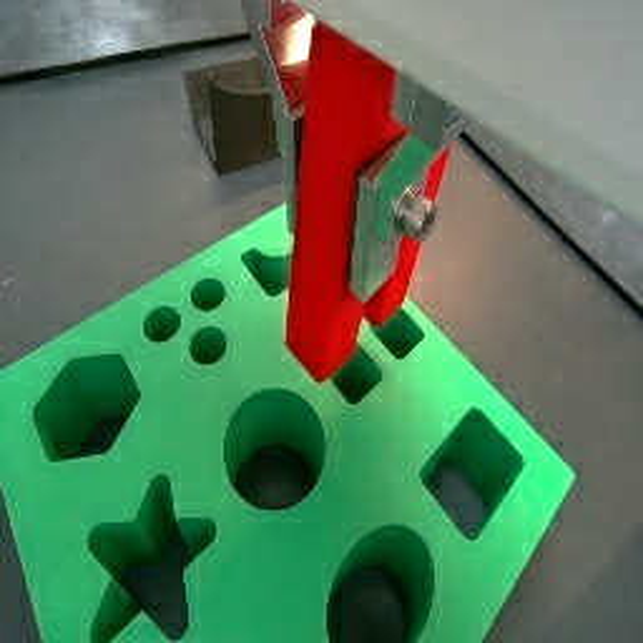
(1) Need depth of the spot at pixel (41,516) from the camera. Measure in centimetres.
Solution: It's about 17.8 cm away.
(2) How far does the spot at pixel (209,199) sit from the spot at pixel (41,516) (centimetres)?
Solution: roughly 25.7 cm
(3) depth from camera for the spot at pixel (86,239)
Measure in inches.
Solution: That's 13.4 in.
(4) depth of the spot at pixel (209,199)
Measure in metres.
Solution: It's roughly 0.381 m from the lens.
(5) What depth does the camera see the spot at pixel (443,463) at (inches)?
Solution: Roughly 10.1 in.
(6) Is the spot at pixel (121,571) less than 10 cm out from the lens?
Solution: Nope
